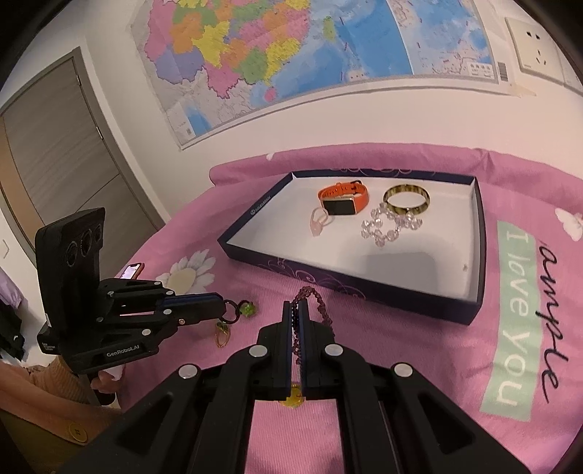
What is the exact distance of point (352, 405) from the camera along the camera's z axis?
0.050 metres

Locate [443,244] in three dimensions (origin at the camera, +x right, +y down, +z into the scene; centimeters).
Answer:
(15.1, -0.7, 18.7)

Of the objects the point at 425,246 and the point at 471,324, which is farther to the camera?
the point at 425,246

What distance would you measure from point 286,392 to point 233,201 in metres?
0.421

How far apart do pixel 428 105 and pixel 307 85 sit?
21.0cm

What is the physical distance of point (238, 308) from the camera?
0.223 meters

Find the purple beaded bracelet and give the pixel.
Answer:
(317,303)

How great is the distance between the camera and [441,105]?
218 millimetres

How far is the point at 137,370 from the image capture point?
0.655 ft

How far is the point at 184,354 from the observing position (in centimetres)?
20.2

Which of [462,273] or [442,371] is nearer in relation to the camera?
[442,371]

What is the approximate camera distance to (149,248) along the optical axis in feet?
1.464

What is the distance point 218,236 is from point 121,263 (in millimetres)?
1264

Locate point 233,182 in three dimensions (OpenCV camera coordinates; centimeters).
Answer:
(-16.6, -19.6, 58.8)

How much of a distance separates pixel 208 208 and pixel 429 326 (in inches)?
18.56

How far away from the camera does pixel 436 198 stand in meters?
0.235

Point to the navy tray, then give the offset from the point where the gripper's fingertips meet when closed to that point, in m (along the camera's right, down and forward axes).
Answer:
(364, 288), offset (0.056, -0.008, 0.040)

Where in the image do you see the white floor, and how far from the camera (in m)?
(419, 266), 0.182 m

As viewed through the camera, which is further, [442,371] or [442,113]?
[442,113]

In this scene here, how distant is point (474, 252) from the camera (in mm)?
163
